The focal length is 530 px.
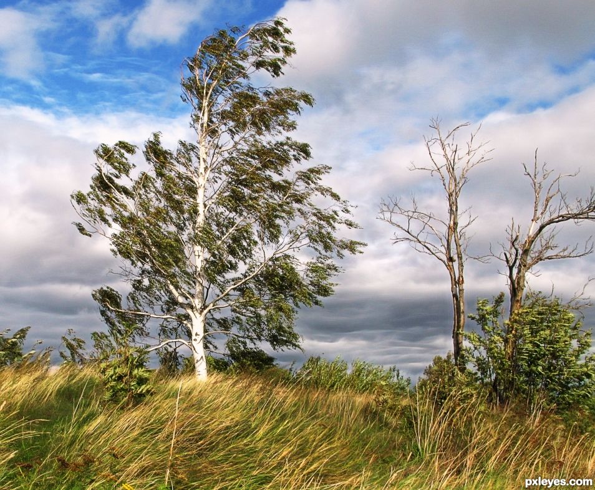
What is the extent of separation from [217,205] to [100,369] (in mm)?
9977

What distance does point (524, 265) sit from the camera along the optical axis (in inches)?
601

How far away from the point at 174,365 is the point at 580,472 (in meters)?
13.0

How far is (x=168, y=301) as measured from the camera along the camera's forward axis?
59.8 feet

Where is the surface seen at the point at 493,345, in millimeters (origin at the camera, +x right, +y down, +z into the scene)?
(4809, 2454, 12945)

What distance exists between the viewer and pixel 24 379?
8875 millimetres

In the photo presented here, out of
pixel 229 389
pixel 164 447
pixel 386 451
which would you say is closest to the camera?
pixel 164 447

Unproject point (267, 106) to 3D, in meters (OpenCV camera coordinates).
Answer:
(-1.08, -4.92, 18.80)

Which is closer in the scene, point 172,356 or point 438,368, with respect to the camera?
point 438,368

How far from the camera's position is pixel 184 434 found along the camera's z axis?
671cm

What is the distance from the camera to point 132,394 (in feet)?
26.2

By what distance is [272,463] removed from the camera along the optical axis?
6441 millimetres

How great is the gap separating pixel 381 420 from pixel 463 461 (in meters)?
3.78

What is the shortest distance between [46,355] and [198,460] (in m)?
7.38

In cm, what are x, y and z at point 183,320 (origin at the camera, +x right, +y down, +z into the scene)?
(-387, 254, 1788)

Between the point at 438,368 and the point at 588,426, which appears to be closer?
the point at 588,426

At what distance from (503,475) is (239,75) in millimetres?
16047

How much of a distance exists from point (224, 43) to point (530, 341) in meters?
14.1

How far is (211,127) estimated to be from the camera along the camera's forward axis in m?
19.0

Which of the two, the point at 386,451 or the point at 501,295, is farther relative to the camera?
the point at 501,295

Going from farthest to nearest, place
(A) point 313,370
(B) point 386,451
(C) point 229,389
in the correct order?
(A) point 313,370
(C) point 229,389
(B) point 386,451

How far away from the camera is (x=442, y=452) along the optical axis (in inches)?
299

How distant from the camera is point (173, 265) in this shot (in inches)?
661
